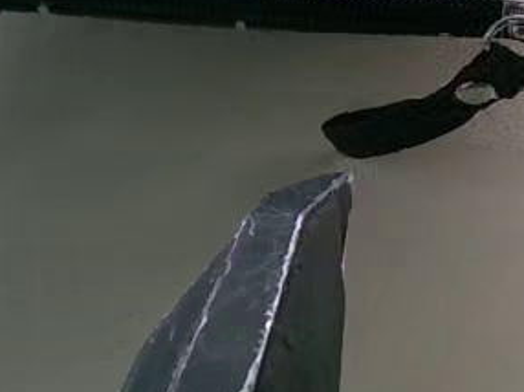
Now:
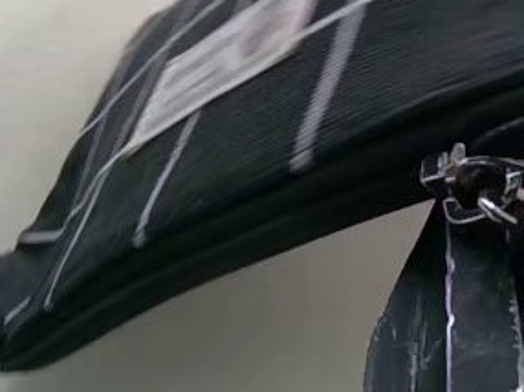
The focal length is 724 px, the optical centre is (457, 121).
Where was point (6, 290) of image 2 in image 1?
out of view
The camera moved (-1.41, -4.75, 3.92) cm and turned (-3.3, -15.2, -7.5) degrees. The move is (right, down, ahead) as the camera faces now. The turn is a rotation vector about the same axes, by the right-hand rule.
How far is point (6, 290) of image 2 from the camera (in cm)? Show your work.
Match in image 1: out of view, so can't triangulate
Depth by eye ≈ 15.7 cm
